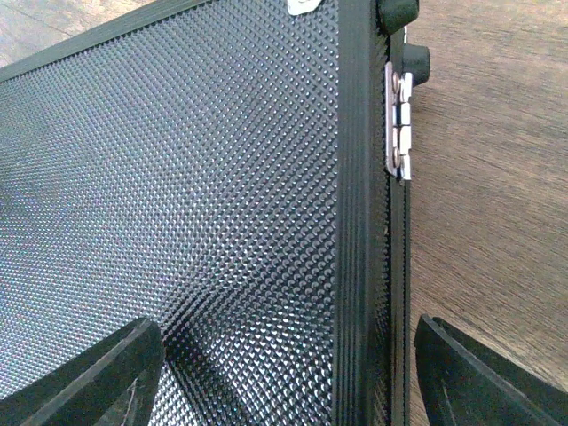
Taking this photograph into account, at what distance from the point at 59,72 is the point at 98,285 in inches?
3.43

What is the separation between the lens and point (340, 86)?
0.08m

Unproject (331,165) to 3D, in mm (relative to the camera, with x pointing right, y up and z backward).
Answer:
(12, 11, -82)

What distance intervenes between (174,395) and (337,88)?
91 millimetres

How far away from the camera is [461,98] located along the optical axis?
12.5cm

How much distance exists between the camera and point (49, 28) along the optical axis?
27.3 centimetres

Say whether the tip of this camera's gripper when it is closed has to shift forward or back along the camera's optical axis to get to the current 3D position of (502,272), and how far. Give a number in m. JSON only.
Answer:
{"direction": "forward", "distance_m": 0.018}

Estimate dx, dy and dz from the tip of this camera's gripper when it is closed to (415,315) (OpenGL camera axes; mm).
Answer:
(47, -3, -29)

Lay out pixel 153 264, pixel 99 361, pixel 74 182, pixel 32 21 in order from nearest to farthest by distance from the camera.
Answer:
1. pixel 99 361
2. pixel 153 264
3. pixel 74 182
4. pixel 32 21

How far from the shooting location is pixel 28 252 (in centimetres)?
13.2

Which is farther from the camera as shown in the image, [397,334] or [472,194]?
[472,194]

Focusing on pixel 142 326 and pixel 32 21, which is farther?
pixel 32 21

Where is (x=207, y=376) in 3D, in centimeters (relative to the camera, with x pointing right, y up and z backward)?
(-2.0, -4.3, -9.0)

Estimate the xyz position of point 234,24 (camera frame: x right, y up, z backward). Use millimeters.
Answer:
(-14, 54, -99)

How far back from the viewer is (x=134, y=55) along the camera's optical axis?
4.57 inches

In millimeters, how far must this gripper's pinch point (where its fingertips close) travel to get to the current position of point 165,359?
35

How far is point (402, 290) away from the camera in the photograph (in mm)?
88

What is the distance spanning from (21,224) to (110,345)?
0.10 m

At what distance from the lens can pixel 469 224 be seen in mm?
120

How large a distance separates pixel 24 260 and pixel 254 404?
109 millimetres

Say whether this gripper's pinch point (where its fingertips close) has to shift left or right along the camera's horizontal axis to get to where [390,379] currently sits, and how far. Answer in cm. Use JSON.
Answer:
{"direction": "right", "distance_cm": 2.4}

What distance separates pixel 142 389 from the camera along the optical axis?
0.08m

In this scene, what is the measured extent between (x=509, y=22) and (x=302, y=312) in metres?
0.12

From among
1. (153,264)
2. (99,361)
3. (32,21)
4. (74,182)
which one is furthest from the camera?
(32,21)

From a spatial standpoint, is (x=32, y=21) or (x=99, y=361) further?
(x=32, y=21)

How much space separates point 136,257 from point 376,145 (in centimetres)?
7.8

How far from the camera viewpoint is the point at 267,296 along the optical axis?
8.5cm
